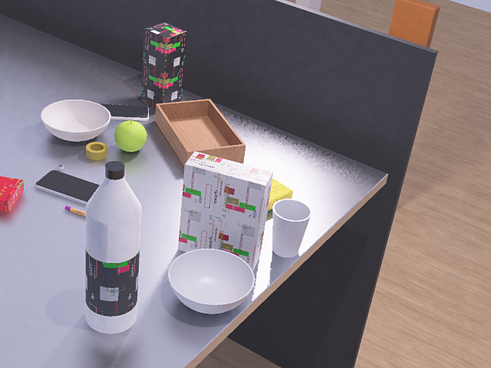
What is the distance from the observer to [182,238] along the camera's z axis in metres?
1.53

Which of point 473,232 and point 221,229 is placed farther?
point 473,232

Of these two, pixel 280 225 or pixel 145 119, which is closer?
pixel 280 225

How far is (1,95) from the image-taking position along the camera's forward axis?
199.7 cm

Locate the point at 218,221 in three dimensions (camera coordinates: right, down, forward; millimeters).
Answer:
(-52, 72, 1482)

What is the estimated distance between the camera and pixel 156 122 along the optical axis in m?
1.97

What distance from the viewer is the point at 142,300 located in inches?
55.66

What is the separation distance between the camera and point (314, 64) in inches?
77.93

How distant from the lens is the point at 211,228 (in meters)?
1.50

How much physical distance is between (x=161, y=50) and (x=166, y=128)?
0.654 feet

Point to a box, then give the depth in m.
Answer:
[163,64], 1.948 m

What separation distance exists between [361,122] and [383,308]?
105.5 centimetres

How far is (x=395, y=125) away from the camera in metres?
1.92

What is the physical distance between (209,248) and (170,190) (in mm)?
246

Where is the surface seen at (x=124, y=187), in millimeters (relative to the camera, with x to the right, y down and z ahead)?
(-188, 5, 1213)

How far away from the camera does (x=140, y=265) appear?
1494mm

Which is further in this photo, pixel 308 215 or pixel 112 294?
pixel 308 215

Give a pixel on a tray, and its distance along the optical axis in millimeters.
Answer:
[199,130], 1952 millimeters

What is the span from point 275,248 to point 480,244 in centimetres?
188.4
